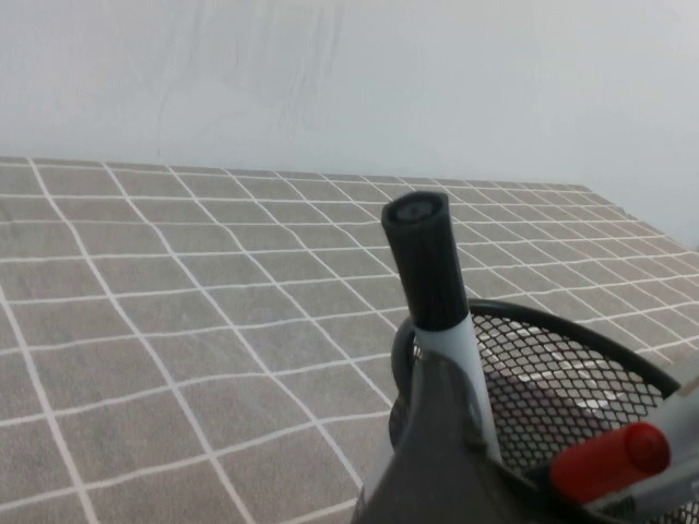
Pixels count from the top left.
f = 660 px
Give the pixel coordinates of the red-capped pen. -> (x=611, y=460)
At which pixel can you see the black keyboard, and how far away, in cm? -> black keyboard not found
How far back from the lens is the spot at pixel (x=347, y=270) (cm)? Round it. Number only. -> 43
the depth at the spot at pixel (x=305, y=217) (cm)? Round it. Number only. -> 49
